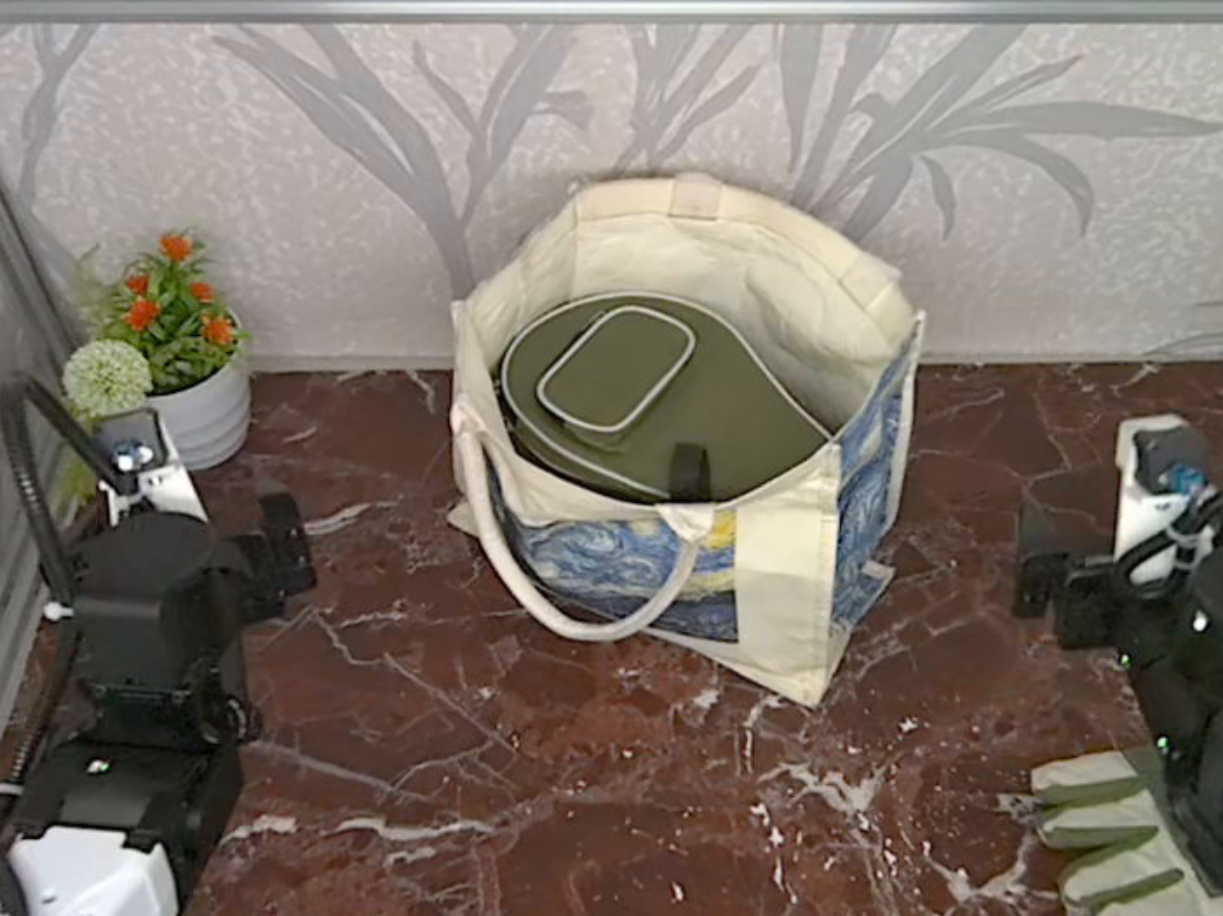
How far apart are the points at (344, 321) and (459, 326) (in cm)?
38.5
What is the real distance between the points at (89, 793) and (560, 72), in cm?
68.9
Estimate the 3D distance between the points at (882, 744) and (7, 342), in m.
0.858
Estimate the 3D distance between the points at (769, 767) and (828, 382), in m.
0.302
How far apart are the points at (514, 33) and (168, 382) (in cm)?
40.7
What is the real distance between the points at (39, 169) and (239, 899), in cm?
63.4
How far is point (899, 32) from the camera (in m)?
1.018
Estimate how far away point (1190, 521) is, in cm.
65.4
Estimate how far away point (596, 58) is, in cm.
102.8
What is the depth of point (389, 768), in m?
0.969
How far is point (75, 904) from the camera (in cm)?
51.9
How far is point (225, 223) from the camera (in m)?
1.150
